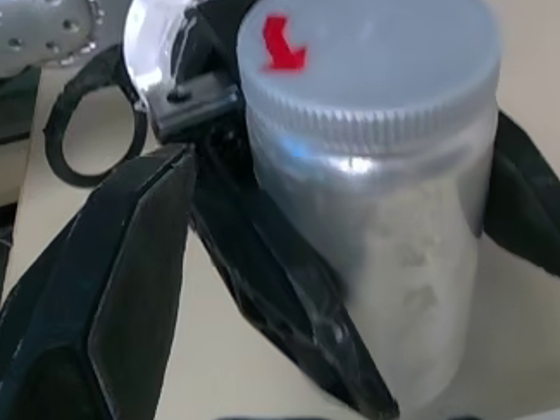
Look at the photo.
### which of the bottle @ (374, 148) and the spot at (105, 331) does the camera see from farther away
The bottle @ (374, 148)

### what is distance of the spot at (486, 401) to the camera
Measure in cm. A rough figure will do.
26 cm

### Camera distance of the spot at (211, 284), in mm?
326 mm

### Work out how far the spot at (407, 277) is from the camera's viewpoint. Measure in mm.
149 mm

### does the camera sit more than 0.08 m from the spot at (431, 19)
Yes

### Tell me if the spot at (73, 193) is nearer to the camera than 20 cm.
No

